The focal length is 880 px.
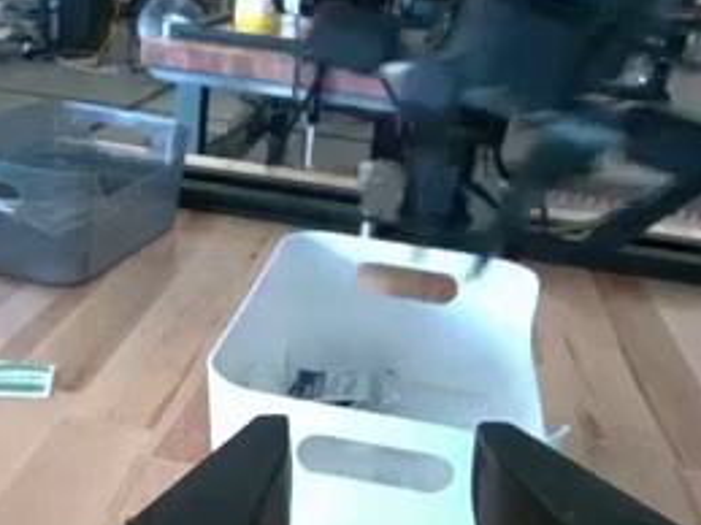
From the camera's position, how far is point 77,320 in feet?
1.757

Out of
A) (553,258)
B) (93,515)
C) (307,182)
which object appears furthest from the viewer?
(307,182)

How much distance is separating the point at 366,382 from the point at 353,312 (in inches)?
1.62

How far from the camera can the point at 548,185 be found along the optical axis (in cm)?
39.6

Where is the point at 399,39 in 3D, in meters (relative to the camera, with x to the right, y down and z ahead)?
(0.021, -0.099, 0.400)

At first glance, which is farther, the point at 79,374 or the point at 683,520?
the point at 79,374

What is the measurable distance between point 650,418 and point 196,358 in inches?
10.50

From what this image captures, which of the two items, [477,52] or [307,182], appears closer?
[477,52]

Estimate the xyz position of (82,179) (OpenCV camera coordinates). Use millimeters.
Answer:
(-171, -52, 556)

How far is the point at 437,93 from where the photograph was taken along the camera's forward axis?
1.256 feet

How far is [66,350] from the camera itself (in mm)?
499

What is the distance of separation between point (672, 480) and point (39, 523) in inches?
12.15

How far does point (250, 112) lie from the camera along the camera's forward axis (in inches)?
84.80

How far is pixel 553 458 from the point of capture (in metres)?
0.092

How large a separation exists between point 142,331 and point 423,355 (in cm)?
17.3

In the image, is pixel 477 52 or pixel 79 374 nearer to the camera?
pixel 477 52

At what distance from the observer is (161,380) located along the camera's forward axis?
47.9cm

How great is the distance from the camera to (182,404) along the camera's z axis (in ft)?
1.507

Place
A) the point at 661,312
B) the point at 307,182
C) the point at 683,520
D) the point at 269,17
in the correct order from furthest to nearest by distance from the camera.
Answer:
the point at 269,17 > the point at 307,182 > the point at 661,312 > the point at 683,520

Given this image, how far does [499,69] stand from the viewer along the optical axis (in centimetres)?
36.4

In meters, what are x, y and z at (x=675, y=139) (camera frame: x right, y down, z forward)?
(0.135, -0.051, 0.375)

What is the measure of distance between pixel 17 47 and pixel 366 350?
4.471m

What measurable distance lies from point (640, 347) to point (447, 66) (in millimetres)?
305
